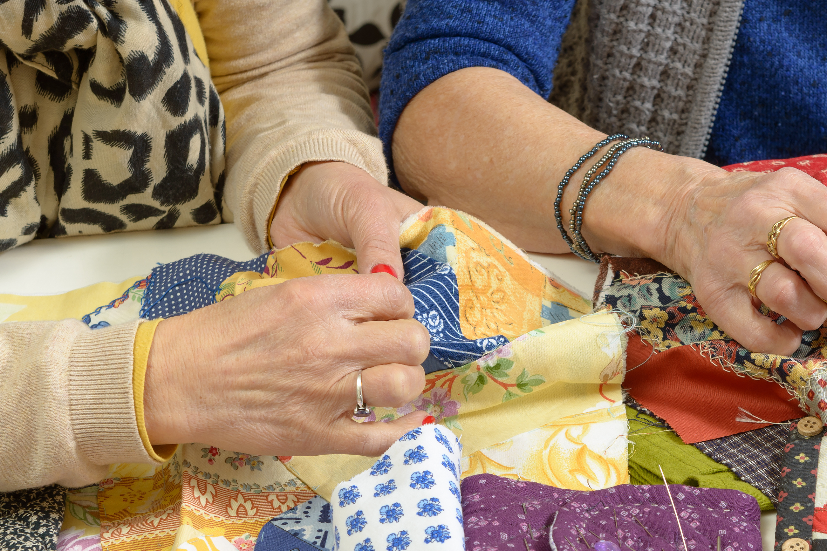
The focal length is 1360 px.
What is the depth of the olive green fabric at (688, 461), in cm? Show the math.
Opposite edges: (628, 429), (771, 509)
Real size ≈ 12.7 cm
Apparent size = √((771 - 628)² + (509 - 429)²) = 164 px
Distance = focal length × real size / apparent size = 1360 × 12.7 / 164 = 105.3 cm
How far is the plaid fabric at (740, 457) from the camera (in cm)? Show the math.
Opposite edges: (696, 443), (789, 443)
Real size ≈ 7.4 cm
Apparent size = 789 - 696 = 93 px
Distance = focal length × real size / apparent size = 1360 × 7.4 / 93 = 108.2 cm
